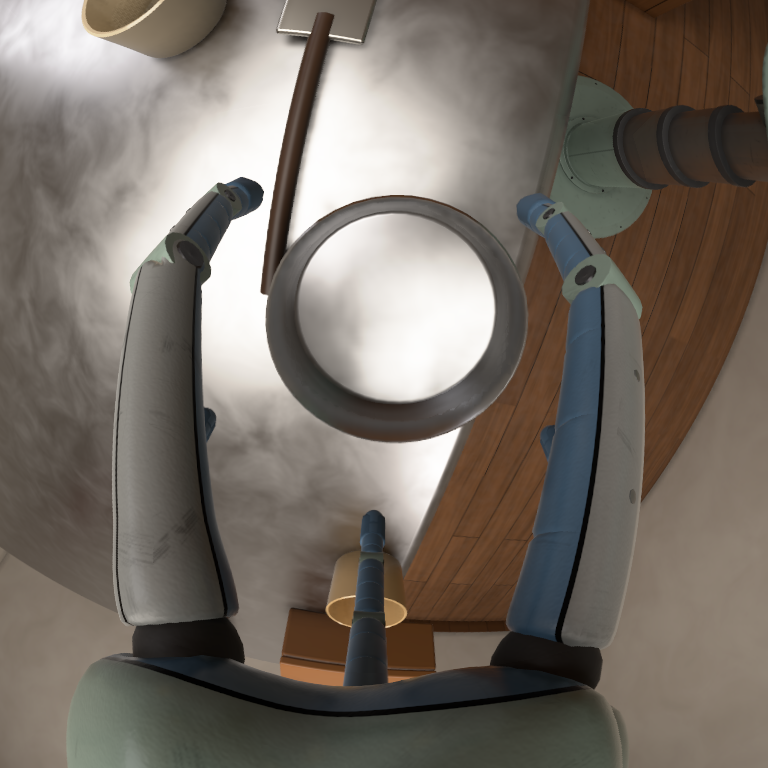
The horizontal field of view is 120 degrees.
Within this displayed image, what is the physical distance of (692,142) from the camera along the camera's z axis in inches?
12.11

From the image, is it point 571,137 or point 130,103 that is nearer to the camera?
point 130,103

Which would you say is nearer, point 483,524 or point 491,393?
point 491,393

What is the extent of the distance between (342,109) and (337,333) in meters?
0.17

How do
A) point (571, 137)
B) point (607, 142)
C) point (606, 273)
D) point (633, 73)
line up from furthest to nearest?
point (633, 73) > point (571, 137) > point (607, 142) > point (606, 273)

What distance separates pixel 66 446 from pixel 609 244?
1454 millimetres

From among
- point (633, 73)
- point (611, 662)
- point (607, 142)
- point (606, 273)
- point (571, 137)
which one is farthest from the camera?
point (611, 662)

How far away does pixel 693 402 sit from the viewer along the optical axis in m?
1.30

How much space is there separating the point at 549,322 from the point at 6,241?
1343 mm

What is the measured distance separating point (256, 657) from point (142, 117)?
976mm

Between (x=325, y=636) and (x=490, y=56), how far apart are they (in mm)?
708

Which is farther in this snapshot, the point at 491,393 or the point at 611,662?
the point at 611,662

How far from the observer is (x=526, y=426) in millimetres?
1348

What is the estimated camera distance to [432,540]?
65.79 inches

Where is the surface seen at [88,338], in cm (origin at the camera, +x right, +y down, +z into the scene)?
(-30.2, -4.7, 29.0)

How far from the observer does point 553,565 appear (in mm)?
38

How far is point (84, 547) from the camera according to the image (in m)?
0.48

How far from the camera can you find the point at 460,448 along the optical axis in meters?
0.35

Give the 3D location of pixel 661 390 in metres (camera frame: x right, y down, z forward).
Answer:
(1.192, 0.028, 1.268)

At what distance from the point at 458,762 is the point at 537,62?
0.33m

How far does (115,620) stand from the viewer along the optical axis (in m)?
1.53

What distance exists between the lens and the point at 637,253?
1.01m

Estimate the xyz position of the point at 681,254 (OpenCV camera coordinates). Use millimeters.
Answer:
(1108, -482, 995)
